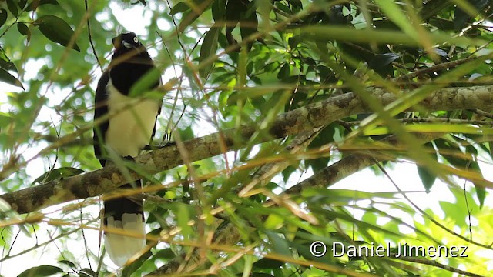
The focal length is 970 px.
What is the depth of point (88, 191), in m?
1.34
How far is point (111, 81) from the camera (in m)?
1.74
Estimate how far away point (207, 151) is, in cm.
132.7
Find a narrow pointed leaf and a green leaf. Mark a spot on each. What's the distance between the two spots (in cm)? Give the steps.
Narrow pointed leaf: pixel (56, 30), depth ≈ 137.3 cm
Green leaf: pixel (57, 175), depth ≈ 144.8 cm
Offset in the image plane ≈ 20.8 cm
Depth offset = 144.8 - 137.3 = 7.5 cm
Straight-line distance = sqrt(offset in the image plane^2 + depth offset^2) = sqrt(20.8^2 + 7.5^2) = 22.1 cm
